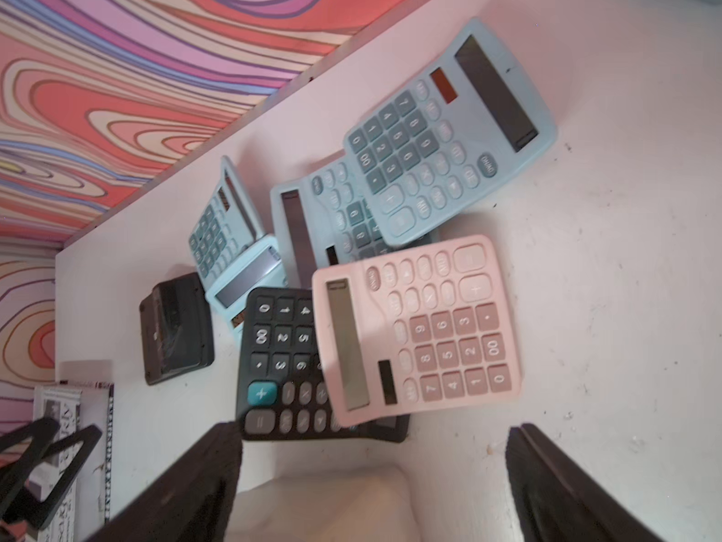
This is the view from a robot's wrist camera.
[request] how far ahead along the gripper direction is the black calculator located at x=283, y=403
[reply] 11.9cm forward.
[request] With respect to the gripper, is the black calculator located at x=283, y=403 located on the left or on the right?
[reply] That's left.
[request] Robot, how far forward along the tool axis is the light blue calculator located at x=460, y=129 from your fingertips?
[reply] Roughly 20.4cm.
[request] Does the pink calculator located at x=414, y=329 appear on the left or right relative to the tool tip?
[reply] Right, judging by the image.
[request] From the wrist camera, does the light blue calculator located at x=460, y=129 show up left or right of the gripper?
[reply] I'm going with right.
